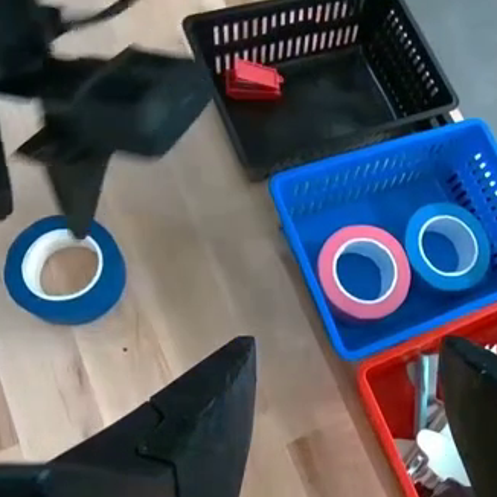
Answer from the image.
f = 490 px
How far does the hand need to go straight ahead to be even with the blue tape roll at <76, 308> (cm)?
15.5 cm from the fingertips.
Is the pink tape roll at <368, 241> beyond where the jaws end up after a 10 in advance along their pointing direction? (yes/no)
no
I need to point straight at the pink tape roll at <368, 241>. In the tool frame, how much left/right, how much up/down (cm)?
In the gripper's frame, pointing the fingers straight at the pink tape roll at <368, 241> calls for a shift of 2.8 cm to the right and 3.6 cm down.
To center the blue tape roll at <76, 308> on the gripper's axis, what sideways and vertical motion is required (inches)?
You'd move 5.5 in to the left and 2.4 in down.
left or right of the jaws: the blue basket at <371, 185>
right
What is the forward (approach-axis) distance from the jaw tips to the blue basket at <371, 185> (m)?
0.239 m forward.
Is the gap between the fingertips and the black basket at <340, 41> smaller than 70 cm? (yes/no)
yes
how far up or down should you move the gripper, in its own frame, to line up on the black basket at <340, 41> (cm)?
The TCP, moving up or down in the gripper's frame to center on the black basket at <340, 41>, needs to go 8.9 cm up.
